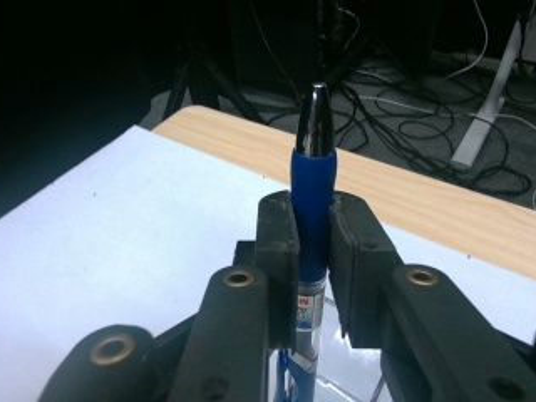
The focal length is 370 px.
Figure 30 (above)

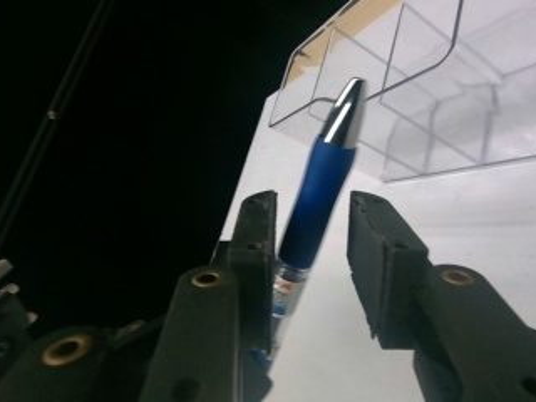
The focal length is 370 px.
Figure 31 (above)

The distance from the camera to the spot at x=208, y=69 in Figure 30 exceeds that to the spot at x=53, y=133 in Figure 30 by thirty-eight centimetres.
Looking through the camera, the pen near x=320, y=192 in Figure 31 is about nine centimetres away.
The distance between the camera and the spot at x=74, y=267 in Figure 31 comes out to one hundred nine centimetres.
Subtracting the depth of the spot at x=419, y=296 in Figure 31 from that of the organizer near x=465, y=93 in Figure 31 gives eight centimetres.
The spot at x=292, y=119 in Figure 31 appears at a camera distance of twenty-one centimetres.
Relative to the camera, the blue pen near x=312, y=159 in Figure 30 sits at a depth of nine centimetres.
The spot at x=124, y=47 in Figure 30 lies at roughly one hundred eight centimetres from the camera.
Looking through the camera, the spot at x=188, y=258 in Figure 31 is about one hundred twenty-one centimetres away.
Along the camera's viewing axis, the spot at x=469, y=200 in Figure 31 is twenty centimetres out.
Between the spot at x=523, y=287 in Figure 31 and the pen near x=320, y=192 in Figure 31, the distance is thirteen centimetres.
